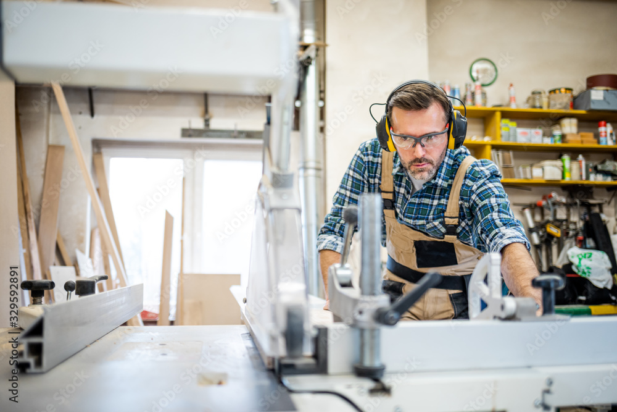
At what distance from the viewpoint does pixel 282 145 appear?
83 cm

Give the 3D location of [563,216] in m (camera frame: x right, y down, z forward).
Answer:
(2.31, 0.10, 3.87)

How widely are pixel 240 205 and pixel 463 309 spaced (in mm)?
2960

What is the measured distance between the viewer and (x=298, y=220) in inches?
34.2

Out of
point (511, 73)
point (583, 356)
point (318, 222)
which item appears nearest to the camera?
point (583, 356)

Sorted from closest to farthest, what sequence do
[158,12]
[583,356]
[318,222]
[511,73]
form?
[158,12] < [583,356] < [318,222] < [511,73]

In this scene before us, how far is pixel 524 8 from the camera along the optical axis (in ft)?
14.2

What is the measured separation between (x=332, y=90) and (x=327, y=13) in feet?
2.31

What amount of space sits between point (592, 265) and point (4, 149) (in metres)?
4.65

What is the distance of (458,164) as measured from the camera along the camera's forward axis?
1.62m

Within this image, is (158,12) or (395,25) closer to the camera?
(158,12)

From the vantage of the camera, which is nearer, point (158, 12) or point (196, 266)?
point (158, 12)

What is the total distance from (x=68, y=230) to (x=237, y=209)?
1541 millimetres

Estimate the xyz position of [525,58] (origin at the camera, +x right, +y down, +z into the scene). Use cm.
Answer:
(217, -147, 426)

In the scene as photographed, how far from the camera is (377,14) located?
150 inches

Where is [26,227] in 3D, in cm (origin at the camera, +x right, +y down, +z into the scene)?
(-233, 18, 352)

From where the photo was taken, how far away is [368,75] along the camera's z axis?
3.75 m

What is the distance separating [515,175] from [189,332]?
3370 mm

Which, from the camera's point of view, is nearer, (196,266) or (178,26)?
(178,26)

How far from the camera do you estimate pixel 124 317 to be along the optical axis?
4.72 ft

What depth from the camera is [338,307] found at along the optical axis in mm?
964

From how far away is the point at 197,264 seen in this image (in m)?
4.15

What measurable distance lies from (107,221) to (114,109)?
1072mm
